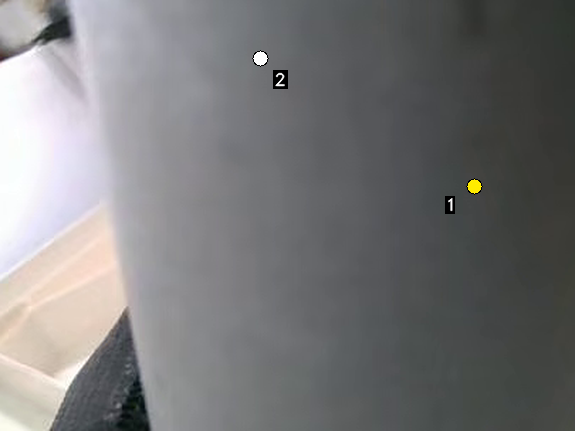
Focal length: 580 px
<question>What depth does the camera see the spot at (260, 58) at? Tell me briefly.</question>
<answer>Around 0.044 m.</answer>
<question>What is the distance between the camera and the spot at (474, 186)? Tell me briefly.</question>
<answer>Its depth is about 0.046 m.</answer>
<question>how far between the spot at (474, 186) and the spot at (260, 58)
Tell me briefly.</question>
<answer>Somewhere around 0.020 m.</answer>
